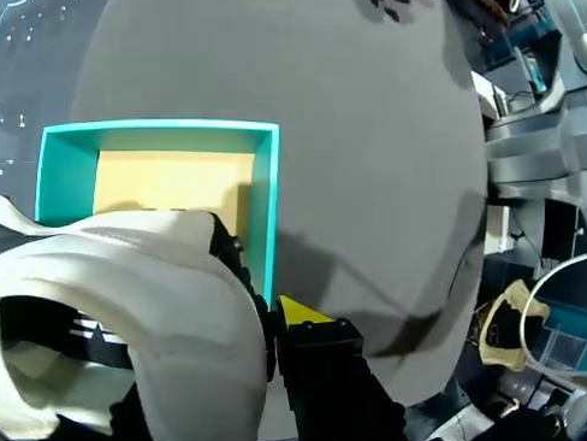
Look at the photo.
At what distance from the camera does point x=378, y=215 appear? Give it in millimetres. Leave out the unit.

455

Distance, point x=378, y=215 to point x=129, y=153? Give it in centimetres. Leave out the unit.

44.4

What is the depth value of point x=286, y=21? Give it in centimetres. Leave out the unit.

38.8

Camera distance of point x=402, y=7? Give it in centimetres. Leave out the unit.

45.9

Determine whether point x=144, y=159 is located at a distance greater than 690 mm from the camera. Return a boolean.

False

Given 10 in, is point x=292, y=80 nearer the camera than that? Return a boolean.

False

